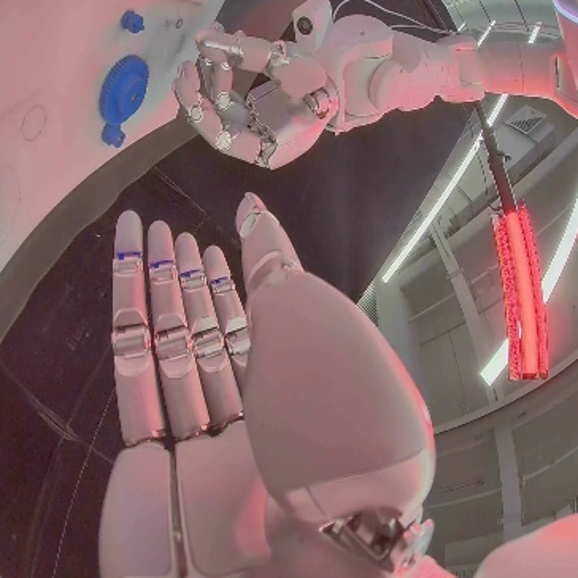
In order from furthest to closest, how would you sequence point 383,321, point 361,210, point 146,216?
point 383,321, point 361,210, point 146,216

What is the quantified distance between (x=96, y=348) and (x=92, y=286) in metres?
0.166

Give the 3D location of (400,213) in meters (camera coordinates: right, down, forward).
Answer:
(0.554, -0.298, 0.954)

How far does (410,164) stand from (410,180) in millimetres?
64

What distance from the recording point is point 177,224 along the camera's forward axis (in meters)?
0.777

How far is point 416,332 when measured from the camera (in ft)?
8.239

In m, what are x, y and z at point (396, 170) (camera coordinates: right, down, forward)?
(0.486, -0.429, 0.847)

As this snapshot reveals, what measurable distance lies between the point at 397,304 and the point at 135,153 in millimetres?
2597

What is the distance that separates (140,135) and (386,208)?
978 millimetres

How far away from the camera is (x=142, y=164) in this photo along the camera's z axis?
28.5cm

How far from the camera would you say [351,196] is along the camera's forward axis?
0.877 meters

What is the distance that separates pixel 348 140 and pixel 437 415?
7.605ft

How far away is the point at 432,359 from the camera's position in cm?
218.9

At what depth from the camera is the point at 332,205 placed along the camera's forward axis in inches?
35.00

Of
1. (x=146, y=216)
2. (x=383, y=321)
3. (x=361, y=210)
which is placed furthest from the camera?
(x=383, y=321)

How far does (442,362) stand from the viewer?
6.815ft

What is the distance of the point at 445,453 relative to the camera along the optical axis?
1407 mm

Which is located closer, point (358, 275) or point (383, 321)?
point (358, 275)

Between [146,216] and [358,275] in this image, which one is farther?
[358,275]

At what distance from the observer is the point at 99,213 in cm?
22.9

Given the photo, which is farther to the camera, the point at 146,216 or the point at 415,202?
the point at 415,202

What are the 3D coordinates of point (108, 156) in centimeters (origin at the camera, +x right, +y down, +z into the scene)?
(-22.0, -13.0, 18.8)

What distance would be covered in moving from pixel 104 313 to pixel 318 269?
0.901 m
